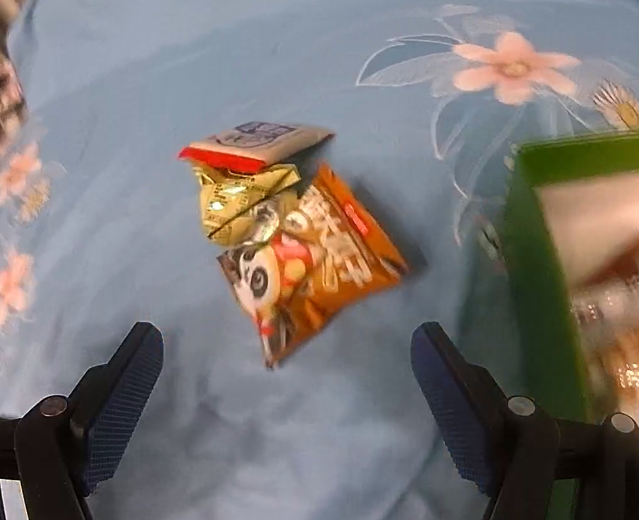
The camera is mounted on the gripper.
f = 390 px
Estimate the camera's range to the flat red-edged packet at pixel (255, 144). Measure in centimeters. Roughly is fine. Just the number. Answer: 24
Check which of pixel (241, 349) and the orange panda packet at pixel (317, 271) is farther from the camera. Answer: pixel (241, 349)
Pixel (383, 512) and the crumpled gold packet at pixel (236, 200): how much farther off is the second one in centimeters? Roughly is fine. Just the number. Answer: 6
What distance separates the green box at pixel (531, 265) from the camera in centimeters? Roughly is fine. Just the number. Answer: 15
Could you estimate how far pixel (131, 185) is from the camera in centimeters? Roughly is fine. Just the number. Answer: 32
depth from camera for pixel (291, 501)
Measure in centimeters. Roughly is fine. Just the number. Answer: 17
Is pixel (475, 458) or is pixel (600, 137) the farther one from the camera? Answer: pixel (600, 137)
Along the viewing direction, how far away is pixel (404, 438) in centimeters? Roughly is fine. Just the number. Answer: 18
